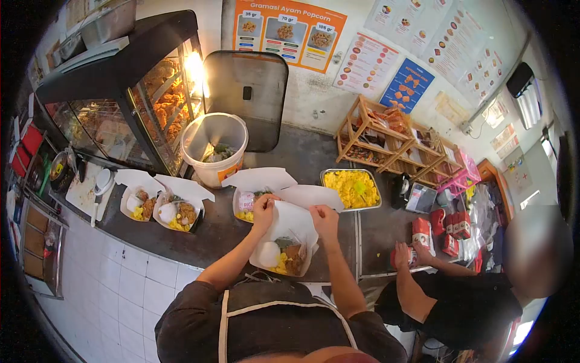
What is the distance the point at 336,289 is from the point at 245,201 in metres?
0.455

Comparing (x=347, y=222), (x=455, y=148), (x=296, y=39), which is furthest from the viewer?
(x=455, y=148)

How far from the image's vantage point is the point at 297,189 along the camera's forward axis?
74.1 cm

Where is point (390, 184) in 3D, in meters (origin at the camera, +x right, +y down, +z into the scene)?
(0.600, 0.031, 0.986)

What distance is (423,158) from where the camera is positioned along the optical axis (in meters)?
0.950

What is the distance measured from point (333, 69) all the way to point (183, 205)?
84.1cm

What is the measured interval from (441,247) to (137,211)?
1.812 m

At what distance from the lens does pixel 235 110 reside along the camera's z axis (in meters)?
0.933

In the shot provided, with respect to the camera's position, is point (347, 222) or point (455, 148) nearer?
point (347, 222)

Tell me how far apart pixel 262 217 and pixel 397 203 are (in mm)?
801

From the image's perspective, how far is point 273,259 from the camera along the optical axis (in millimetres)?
572

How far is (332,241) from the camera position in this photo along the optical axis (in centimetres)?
48.2

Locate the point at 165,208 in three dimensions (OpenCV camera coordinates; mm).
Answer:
(-493, 118, 610)

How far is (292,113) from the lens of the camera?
0.947m

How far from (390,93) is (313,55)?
1.370ft

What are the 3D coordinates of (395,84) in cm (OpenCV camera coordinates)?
(50.3, -44.8, 69.3)

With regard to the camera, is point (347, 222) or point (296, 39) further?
point (347, 222)

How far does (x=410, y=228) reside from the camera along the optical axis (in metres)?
0.869

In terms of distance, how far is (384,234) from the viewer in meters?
0.822

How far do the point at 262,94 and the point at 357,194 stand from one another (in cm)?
66.4

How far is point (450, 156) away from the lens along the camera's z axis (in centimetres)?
87.1

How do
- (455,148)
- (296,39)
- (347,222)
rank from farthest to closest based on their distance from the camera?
(455,148) > (347,222) > (296,39)
